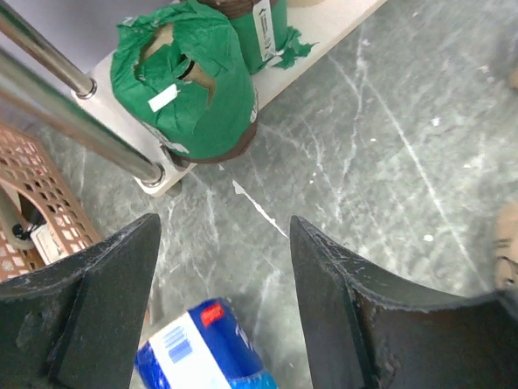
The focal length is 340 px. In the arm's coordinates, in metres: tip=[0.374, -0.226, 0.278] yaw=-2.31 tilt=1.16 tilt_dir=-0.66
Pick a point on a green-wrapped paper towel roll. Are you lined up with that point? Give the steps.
Green-wrapped paper towel roll: at (181, 78)
Going straight down, the gripper lands at: (281, 261)
Gap right in the picture: about -0.067 m
Gap up in the picture: about 0.137 m
Picture right, in the arm's axes = (cos(yaw), sin(yaw)) = (cos(-2.31), sin(-2.31)) = (-0.674, -0.739)
Picture up, in the arm's axes = (-sin(yaw), cos(yaw)) = (0.739, -0.674)
Move = gap right * picture right + gap up * picture up = -0.067 * (-0.674, -0.739) + 0.137 * (0.739, -0.674) = (0.146, -0.043) m
Goal = tip + move = (0.374, -0.226) + (0.146, -0.043) = (0.520, -0.269) m
Length of the move = sqrt(0.146^2 + (-0.043)^2) = 0.152 m
Lined up (within 0.02 m)? 0.152 >= 0.02, so no
